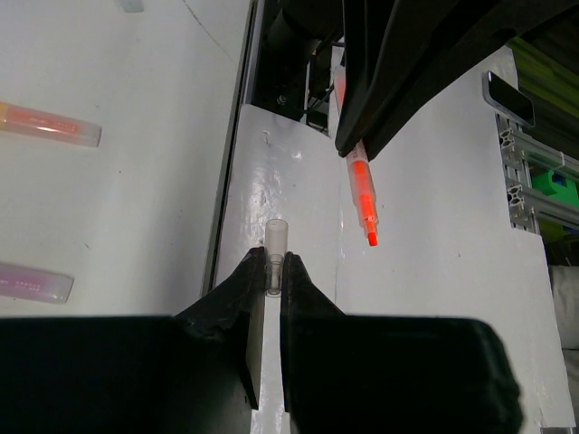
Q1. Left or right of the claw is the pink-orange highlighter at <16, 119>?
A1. Left.

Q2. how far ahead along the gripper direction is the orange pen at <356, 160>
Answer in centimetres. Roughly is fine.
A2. 4 centimetres.

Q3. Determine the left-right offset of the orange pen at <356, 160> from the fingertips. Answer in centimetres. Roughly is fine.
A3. Right 4 centimetres.

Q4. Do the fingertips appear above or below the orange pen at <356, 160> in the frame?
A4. Below.

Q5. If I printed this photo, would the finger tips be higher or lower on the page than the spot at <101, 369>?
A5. Higher.

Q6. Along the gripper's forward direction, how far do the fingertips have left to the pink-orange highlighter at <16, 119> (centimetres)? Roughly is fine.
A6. 18 centimetres.

